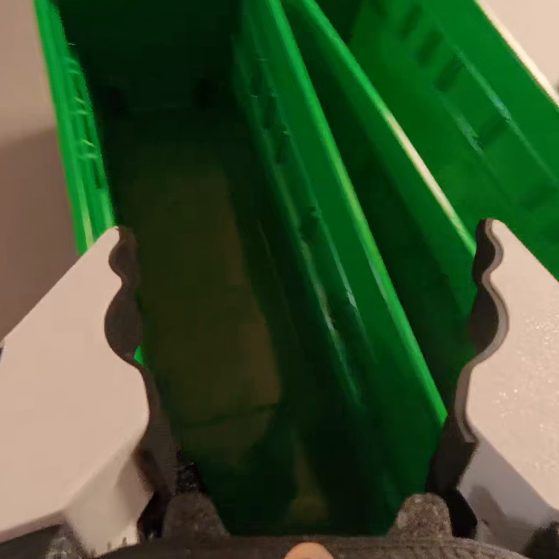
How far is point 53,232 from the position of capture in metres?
0.260

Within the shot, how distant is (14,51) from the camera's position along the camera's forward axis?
30.0 cm

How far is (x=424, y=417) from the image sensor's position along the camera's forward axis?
0.510 ft

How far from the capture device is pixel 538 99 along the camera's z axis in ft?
0.745

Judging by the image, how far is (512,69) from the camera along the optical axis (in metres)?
0.233

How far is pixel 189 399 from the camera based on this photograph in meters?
0.237

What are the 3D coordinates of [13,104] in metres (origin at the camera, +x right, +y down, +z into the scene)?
(-0.161, -0.107, 0.285)

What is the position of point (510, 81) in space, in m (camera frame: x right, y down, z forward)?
(0.127, -0.108, 0.237)

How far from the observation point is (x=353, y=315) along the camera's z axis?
19.2 cm

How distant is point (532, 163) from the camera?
0.242 meters

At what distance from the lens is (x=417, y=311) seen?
0.232m
